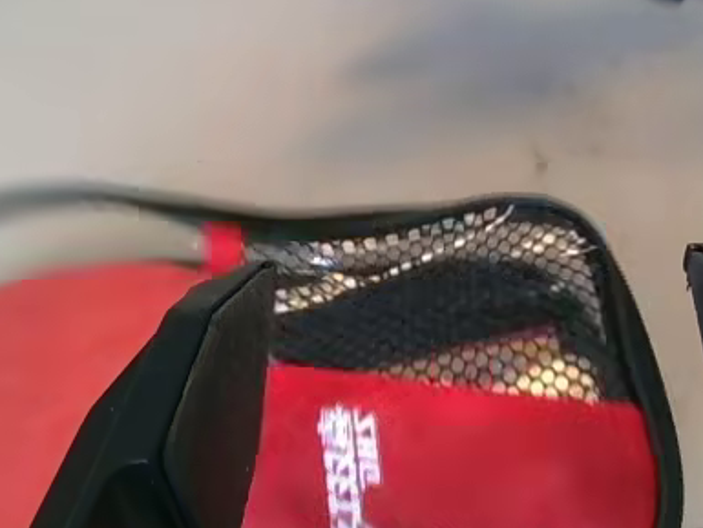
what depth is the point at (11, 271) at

0.289 m

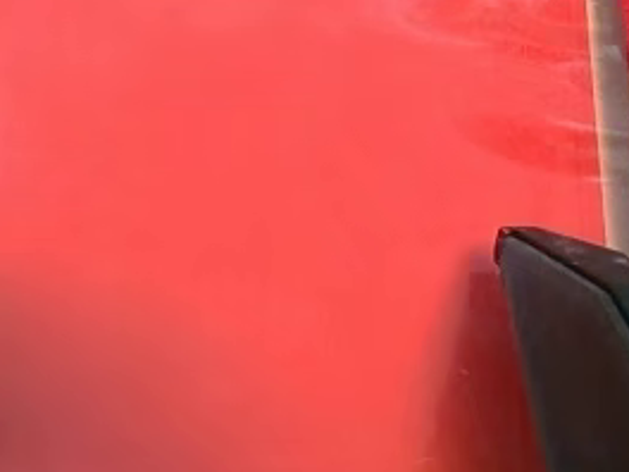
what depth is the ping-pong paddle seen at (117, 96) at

0.134 m

